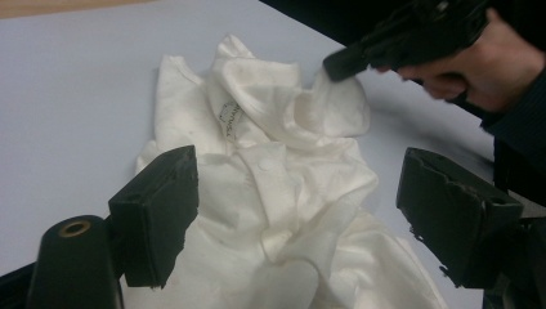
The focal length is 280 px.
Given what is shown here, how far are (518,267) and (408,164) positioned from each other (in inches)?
1.46

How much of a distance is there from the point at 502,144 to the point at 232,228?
36.6 centimetres

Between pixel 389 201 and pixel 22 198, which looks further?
pixel 389 201

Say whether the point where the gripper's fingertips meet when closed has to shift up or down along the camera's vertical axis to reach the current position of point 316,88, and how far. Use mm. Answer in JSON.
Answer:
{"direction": "up", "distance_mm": 76}

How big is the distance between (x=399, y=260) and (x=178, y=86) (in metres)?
0.242

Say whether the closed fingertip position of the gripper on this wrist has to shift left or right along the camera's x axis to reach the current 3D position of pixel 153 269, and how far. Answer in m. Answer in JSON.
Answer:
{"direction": "left", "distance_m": 0.038}

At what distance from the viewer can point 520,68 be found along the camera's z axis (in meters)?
0.238

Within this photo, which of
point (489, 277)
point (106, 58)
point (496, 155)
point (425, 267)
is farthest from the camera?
point (496, 155)

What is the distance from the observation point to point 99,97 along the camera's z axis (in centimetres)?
24.5

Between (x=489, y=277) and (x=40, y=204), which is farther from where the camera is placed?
(x=40, y=204)

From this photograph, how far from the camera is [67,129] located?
213 mm

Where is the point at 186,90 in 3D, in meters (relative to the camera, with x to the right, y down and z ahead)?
(-0.086, -0.064, 0.277)

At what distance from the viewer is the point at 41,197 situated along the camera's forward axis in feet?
0.569

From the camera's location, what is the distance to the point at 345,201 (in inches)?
7.41

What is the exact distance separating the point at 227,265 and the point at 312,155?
0.113m

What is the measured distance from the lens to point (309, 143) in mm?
235

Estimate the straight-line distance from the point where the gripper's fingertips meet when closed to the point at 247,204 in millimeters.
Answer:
69

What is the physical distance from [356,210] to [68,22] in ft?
1.209

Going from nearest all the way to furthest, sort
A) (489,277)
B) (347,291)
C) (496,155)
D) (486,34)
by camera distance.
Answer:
(489,277) → (347,291) → (486,34) → (496,155)

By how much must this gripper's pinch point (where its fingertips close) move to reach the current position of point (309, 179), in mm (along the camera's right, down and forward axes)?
(17, 11, 93)

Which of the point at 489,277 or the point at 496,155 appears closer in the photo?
the point at 489,277

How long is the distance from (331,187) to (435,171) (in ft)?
0.424

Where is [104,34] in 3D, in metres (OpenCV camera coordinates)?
(-0.192, -0.139, 0.317)

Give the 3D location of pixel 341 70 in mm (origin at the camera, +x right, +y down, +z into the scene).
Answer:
(69, -85, 280)

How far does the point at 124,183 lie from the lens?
194mm

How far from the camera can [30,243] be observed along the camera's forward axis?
15.5 centimetres

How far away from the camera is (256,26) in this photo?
43.2 centimetres
